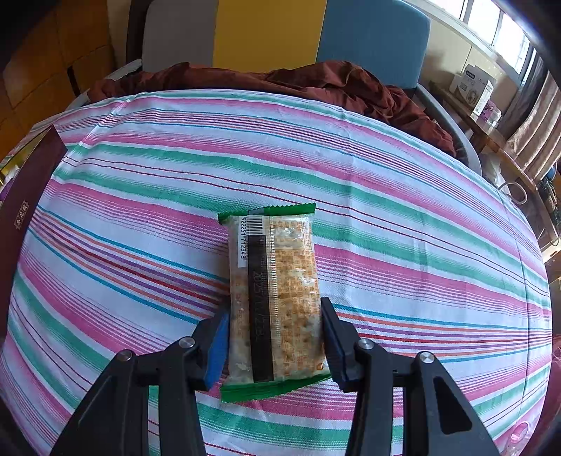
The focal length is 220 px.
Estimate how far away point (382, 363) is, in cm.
6.4
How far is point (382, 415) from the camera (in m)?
0.04
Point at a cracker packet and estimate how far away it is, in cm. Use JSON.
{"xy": [275, 355], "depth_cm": 9.4}
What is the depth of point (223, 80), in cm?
25.3
